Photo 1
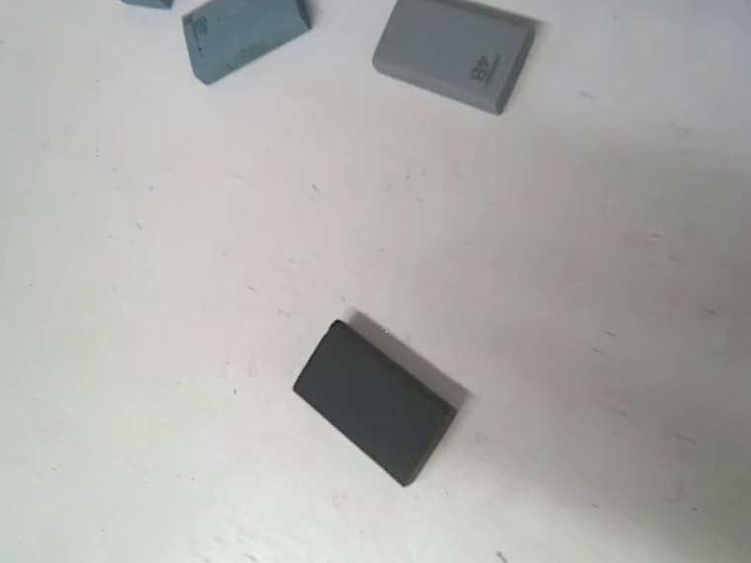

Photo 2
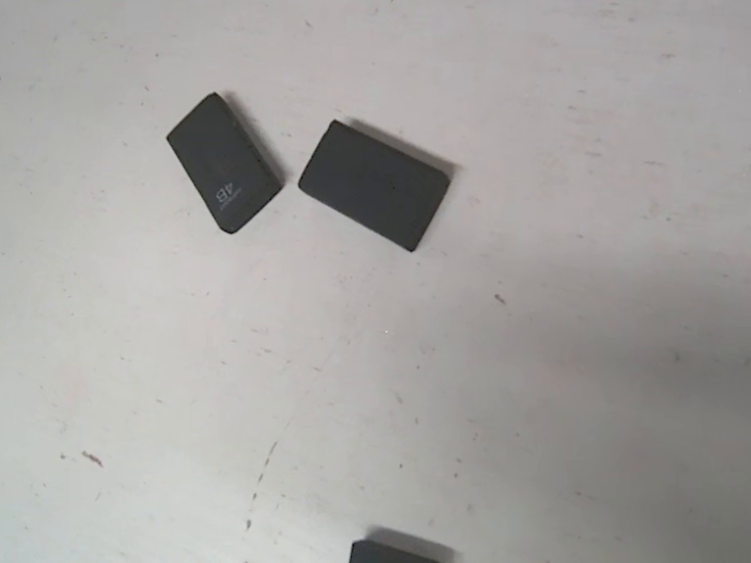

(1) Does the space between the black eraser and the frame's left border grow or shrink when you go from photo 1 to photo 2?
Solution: shrink
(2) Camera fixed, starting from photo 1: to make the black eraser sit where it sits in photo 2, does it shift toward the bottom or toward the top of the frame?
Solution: toward the top
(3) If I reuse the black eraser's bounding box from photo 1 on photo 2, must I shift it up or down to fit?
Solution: up
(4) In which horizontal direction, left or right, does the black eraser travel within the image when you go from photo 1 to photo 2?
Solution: left
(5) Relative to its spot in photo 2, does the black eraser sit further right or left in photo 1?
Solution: right
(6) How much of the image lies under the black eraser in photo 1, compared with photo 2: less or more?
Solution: less
